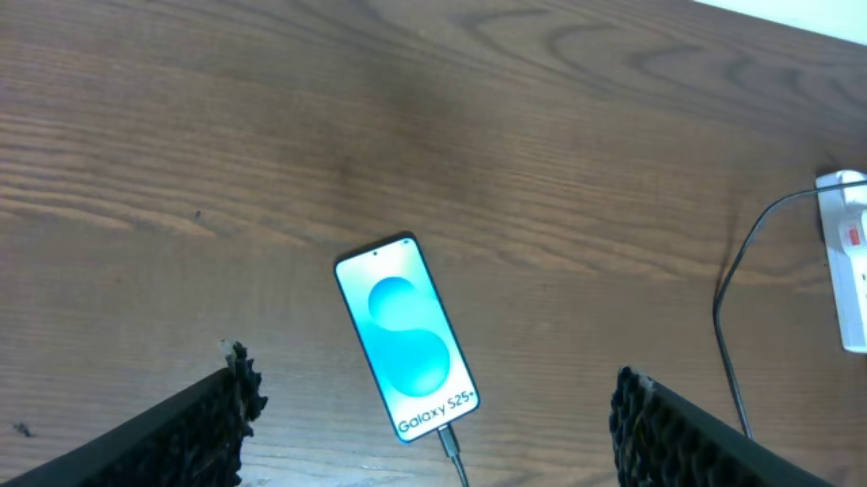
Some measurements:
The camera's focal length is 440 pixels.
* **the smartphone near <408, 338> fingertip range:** 27.6 cm
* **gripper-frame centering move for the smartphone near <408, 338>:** 2.3 cm left; 16.0 cm down
